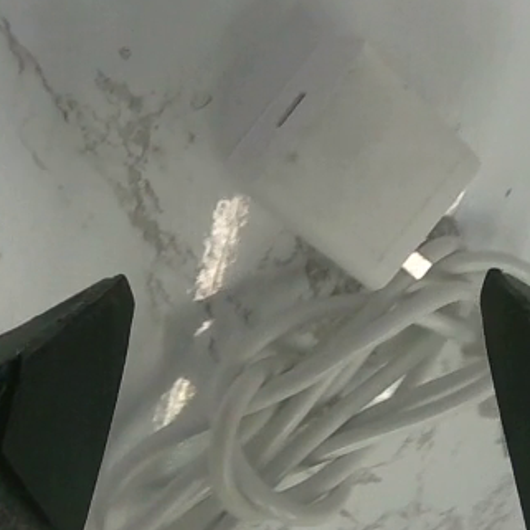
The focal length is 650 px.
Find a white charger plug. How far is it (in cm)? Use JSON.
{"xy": [340, 151], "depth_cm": 18.0}
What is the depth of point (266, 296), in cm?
22.2
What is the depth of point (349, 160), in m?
0.181
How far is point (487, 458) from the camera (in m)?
0.286
